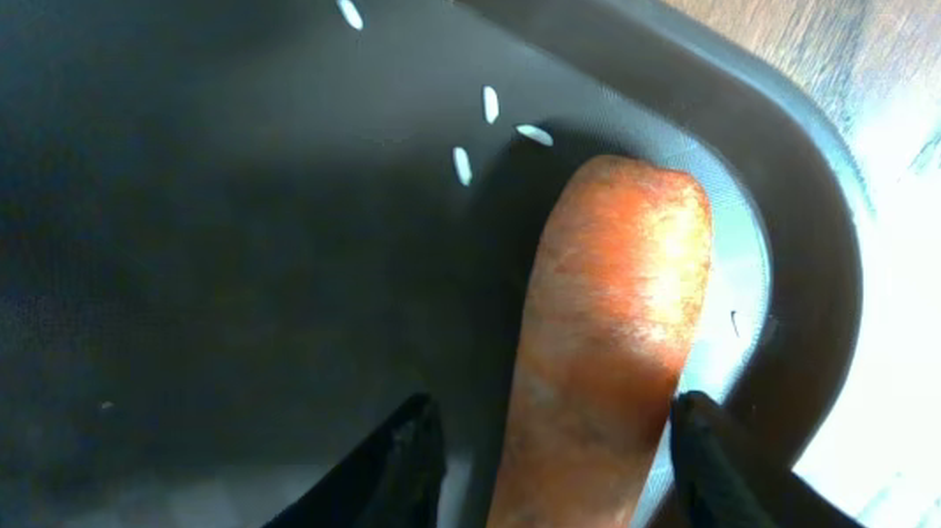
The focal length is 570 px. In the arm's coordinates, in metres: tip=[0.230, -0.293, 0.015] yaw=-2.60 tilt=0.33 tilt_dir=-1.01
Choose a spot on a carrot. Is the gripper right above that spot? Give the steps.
Carrot: at (621, 264)
Spot straight below the gripper: (551, 422)
Error right in the picture ~ 0.011 m
Error up in the picture ~ 0.027 m
Picture right, in the arm's axes = (cos(yaw), sin(yaw)) = (cos(-2.60), sin(-2.60)) = (-0.857, -0.516)
Picture up, in the arm's axes = (-sin(yaw), cos(yaw)) = (0.516, -0.857)
Move = error right * picture right + error up * picture up = 0.011 * (-0.857, -0.516) + 0.027 * (0.516, -0.857) = (0.005, -0.029) m
New position = tip + move = (0.230, -0.293) + (0.005, -0.029) = (0.235, -0.322) m
Distance to move = sqrt(0.005**2 + (-0.029)**2) = 0.029 m
Lined up (within 0.02 m)? 0.029 >= 0.02, so no
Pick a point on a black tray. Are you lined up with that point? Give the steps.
Black tray: at (258, 271)
Spot straight below the gripper: (551, 422)
Error right in the picture ~ -0.058 m
Error up in the picture ~ 0.021 m
Picture right, in the arm's axes = (cos(yaw), sin(yaw)) = (cos(-2.60), sin(-2.60)) = (-0.857, -0.516)
Picture up, in the arm's axes = (-sin(yaw), cos(yaw)) = (0.516, -0.857)
Move = error right * picture right + error up * picture up = -0.058 * (-0.857, -0.516) + 0.021 * (0.516, -0.857) = (0.061, 0.012) m
New position = tip + move = (0.230, -0.293) + (0.061, 0.012) = (0.291, -0.281) m
Distance to move = sqrt(0.061**2 + 0.012**2) = 0.062 m
Lined up (within 0.02 m)? 0.062 >= 0.02, so no
